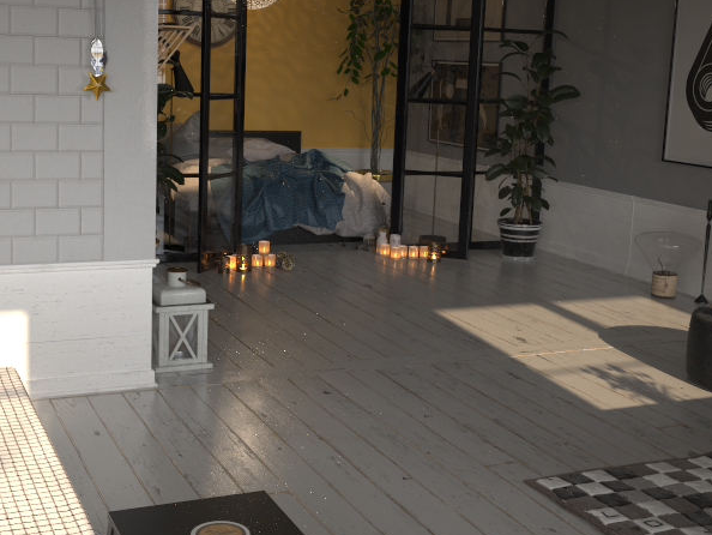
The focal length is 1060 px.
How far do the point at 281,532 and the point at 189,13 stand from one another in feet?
18.4

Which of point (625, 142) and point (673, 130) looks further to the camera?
point (625, 142)

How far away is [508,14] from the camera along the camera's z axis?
8.49 m

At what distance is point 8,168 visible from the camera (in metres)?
4.39

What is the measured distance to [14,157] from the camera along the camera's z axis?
4385 millimetres

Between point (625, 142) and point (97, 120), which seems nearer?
point (97, 120)

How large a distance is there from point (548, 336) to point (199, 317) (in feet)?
6.86

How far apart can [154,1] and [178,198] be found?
3211mm

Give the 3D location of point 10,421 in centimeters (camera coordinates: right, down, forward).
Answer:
(-68, 30, 209)

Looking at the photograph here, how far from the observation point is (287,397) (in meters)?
4.79

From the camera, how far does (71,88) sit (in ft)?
14.5

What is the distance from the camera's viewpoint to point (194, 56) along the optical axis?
747 centimetres

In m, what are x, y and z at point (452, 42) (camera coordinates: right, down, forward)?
(0.73, -1.70, 8.00)

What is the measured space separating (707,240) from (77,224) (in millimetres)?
4319

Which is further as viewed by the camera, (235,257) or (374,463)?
(235,257)

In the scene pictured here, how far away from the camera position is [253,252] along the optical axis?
26.6 ft

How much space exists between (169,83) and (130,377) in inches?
126

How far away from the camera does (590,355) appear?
18.7ft

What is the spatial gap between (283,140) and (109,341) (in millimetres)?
6095

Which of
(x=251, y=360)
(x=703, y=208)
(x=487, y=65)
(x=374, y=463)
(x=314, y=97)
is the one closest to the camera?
(x=374, y=463)

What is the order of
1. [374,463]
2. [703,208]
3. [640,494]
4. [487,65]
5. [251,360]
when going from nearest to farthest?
[640,494] < [374,463] < [251,360] < [703,208] < [487,65]

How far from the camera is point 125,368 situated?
480 cm

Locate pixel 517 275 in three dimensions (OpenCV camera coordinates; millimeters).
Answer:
(1179, 55, 7790)
